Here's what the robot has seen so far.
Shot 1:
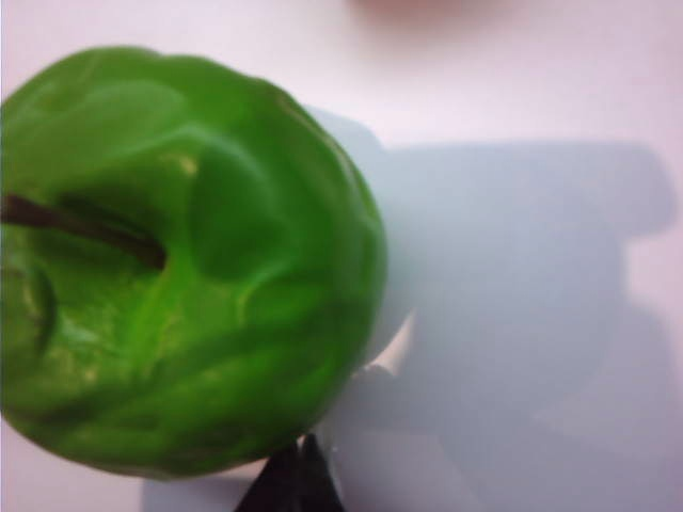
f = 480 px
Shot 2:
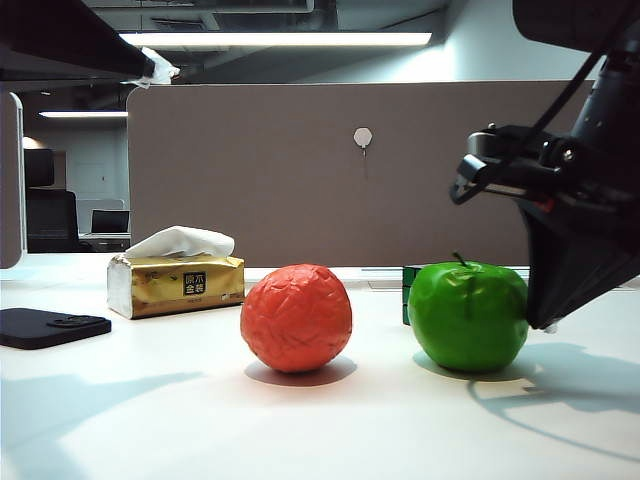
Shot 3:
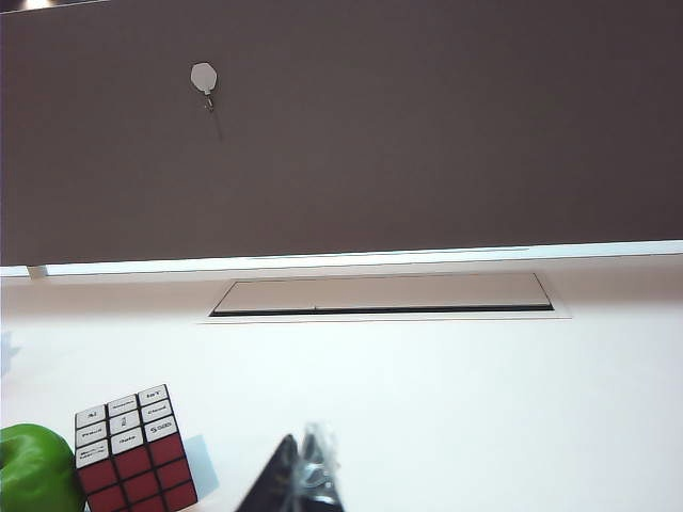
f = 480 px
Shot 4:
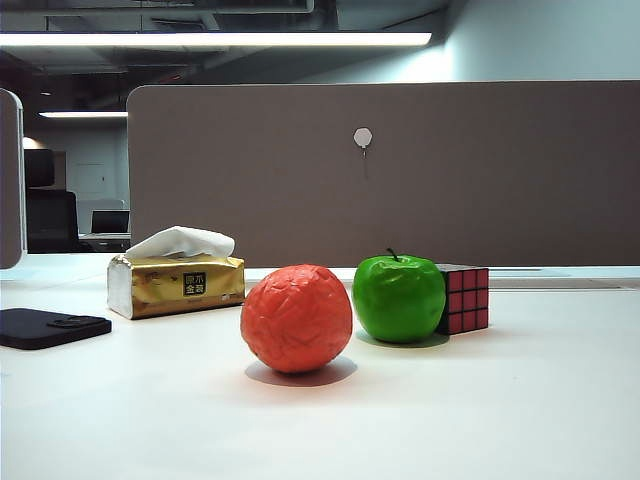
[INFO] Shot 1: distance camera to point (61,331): 66mm
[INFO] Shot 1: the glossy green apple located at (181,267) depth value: 66mm
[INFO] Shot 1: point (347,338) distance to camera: 81mm
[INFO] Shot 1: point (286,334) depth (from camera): 69mm
